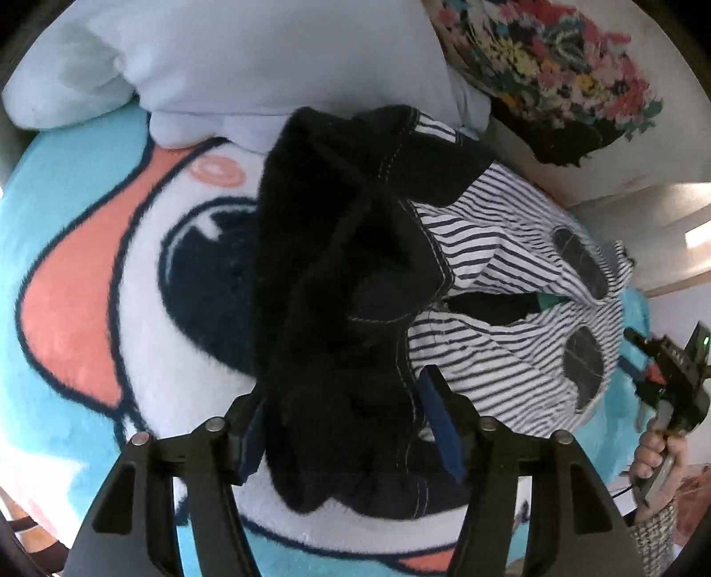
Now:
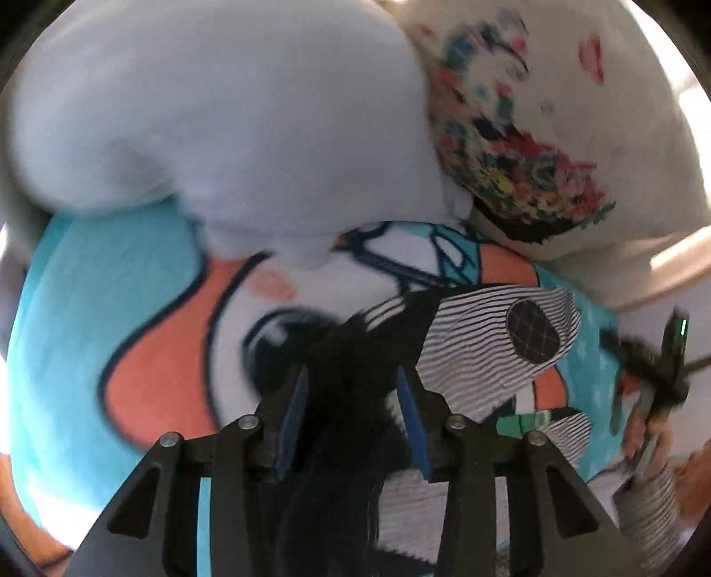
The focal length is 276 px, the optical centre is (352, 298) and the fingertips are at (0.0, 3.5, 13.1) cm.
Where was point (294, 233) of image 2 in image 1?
[247, 111]
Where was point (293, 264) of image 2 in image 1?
[245, 150]
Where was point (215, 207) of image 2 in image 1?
[160, 85]
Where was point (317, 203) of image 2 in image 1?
[274, 70]
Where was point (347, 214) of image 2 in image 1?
[313, 83]
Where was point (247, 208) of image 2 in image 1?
[193, 82]
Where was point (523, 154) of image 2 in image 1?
[540, 19]
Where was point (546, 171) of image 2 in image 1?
[573, 43]
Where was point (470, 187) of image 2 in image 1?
[484, 82]
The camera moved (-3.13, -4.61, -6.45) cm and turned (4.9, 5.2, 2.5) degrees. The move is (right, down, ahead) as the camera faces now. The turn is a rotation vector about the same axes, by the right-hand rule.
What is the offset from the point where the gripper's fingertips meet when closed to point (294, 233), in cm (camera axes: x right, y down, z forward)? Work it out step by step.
Match in image 1: (247, 111)
Lens distortion: too large to triangulate
Estimated depth ≈ 18.5 cm
Right of the camera ≈ -4.0 cm
Down from the camera ≈ -4.5 cm
From the fingertips = (right, down, depth) − fingertips = (-4.0, -4.5, 18.5) − (0.0, 3.5, 13.1) = (-4.0, -8.0, 5.4) cm
Between the fingers? no
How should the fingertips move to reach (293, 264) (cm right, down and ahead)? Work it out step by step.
Match in image 1: (245, 150)
Lens distortion: too large to triangulate
Estimated depth ≈ 19.9 cm
Right of the camera = (x − centre x) × depth / focal length = (293 − 352) × 19.9 / 276 = -4.3 cm
Down from the camera = (y − centre y) × depth / focal length = (264 − 298) × 19.9 / 276 = -2.5 cm
From the fingertips = (right, down, depth) − fingertips = (-4.3, -2.5, 19.9) − (0.0, 3.5, 13.1) = (-4.3, -6.0, 6.8) cm
Between the fingers? no
